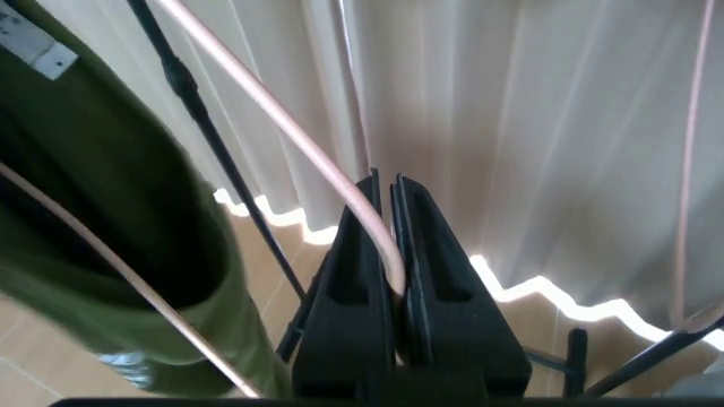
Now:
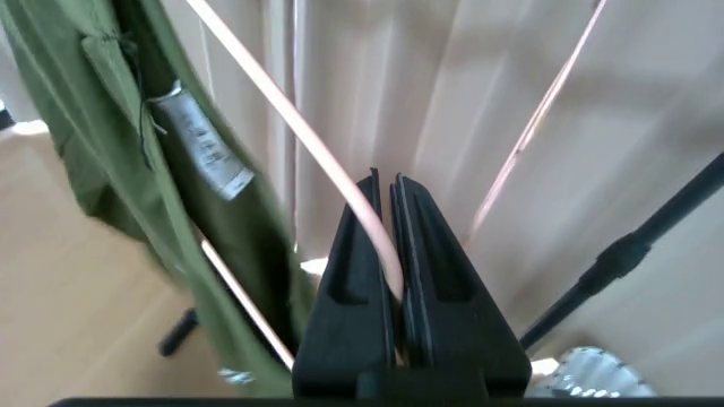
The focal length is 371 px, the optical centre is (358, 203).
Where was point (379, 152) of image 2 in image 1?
[455, 128]
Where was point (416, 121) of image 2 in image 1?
[495, 85]
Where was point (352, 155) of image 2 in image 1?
[425, 138]
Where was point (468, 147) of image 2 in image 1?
[563, 100]
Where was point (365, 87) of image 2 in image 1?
[430, 61]
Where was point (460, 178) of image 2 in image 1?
[557, 137]
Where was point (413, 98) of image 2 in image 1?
[488, 60]
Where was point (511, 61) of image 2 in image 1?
out of view
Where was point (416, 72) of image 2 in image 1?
[488, 29]
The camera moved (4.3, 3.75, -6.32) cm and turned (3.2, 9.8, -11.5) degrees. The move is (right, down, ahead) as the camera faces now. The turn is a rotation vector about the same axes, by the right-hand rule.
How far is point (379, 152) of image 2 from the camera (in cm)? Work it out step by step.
Match in image 1: (455, 128)
Lens distortion: small
Corrected for the turn = (455, 128) rotated by (-3.2, -9.8, 11.5) degrees = (400, 165)
Disparity in x = 400 - 379 = 21 px
Pixels from centre = 400 - 358 = 42 px
Depth = (focal length * move right - pixels from centre * move ahead) / disparity = (371 * 4.3 - 42 * (-6.32)) / 21 = (1595.3 - (-265.44)) / 21 = 1860.74 / 21 = 88.6 cm
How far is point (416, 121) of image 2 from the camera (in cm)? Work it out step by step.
Match in image 1: (495, 85)
Lens distortion: small
Corrected for the turn = (495, 85) rotated by (-3.2, -9.8, 11.5) degrees = (443, 134)
Disparity in x = 443 - 416 = 27 px
Pixels from centre = 443 - 358 = 85 px
Depth = (focal length * move right - pixels from centre * move ahead) / disparity = (371 * 4.3 - 85 * (-6.32)) / 27 = (1595.3 - (-537.2)) / 27 = 2132.5 / 27 = 79.0 cm
